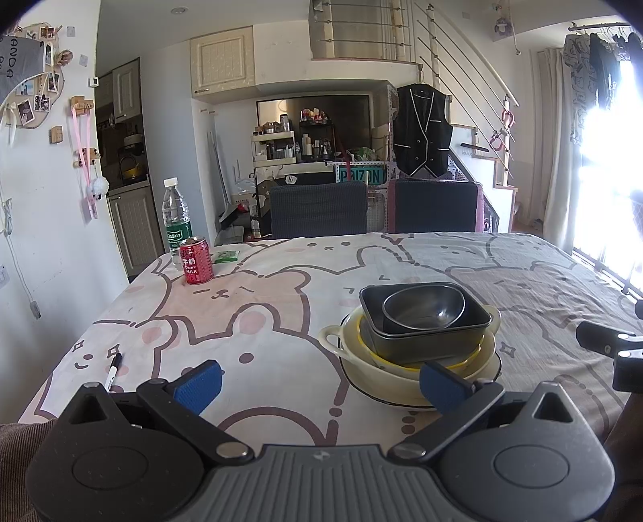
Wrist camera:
Q: In this image, is point [569, 243] over 500 cm away from the camera? Write 1 for yes and 0 for no.
A: 0
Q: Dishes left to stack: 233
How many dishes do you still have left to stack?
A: 233 dishes
Q: Camera-to-point [363, 259] range?
A: Roughly 68.1 cm.
Q: is the stacked bowls at [418, 333] closer than 40 cm to the camera
Write 1 for yes and 0 for no.
A: 1
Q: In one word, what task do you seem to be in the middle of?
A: Stacking
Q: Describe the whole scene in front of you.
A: I'm looking across a table covered with a cartoon-animal cloth, with a nested pile of bowls and a dark rectangular pan, a red can, a clear bottle with a green label and a pen on it. Behind it are two dark chairs, cluttered shelves and a staircase with a metal railing. Bright light comes in through a window on the right, where clothes are hanging.
Q: Is point [508, 387] further back in the scene than the tabletop at [261, 313]? Write 1 for yes and 0 for no.
A: 0
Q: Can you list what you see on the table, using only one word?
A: Tableware
